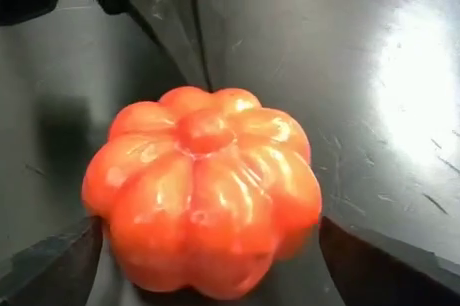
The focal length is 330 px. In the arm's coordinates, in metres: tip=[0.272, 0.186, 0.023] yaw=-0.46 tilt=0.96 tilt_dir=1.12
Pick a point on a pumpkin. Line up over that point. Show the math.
Pumpkin: at (205, 190)
Going straight down, the gripper lands at: (220, 232)
Error right in the image: about -0.006 m
Error up in the image: about 0.009 m
Image right, in the arm's axes = (cos(yaw), sin(yaw)) = (cos(-0.46), sin(-0.46)) = (0.896, -0.444)
Image up, in the arm's axes = (-sin(yaw), cos(yaw)) = (0.444, 0.896)
Move = error right * image right + error up * image up = -0.006 * (0.896, -0.444) + 0.009 * (0.444, 0.896) = (-0.001, 0.011) m
Target = tip + move = (0.272, 0.186) + (-0.001, 0.011) = (0.271, 0.197) m
Distance to move = sqrt((-0.001)^2 + 0.011^2) = 0.011 m
Lined up before the move (within 0.02 m)? 0.011 < 0.02, so yes
